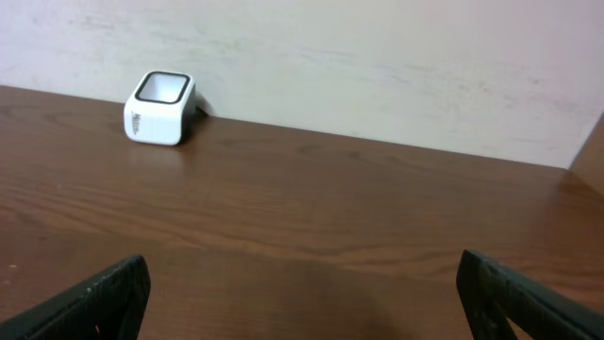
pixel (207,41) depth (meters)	0.542
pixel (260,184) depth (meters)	0.427
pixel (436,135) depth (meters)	0.608
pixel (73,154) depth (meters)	0.432
